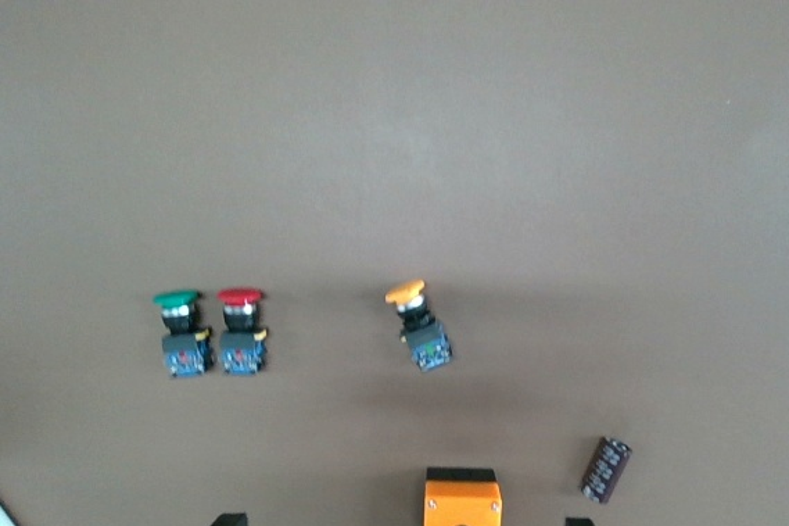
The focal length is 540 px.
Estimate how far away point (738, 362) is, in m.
0.538
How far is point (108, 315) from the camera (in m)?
0.513
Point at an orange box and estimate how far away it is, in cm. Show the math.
Position in the image: (463, 498)
Edges: (425, 519), (501, 521)
Apparent size = √((501 - 425)² + (521 - 519)²) = 76 px
Actual size ≈ 7.1 cm
Distance from the camera = focal length · actual size / apparent size = 540 · 7.1 / 76 = 50.4 cm
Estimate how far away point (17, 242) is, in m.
0.495
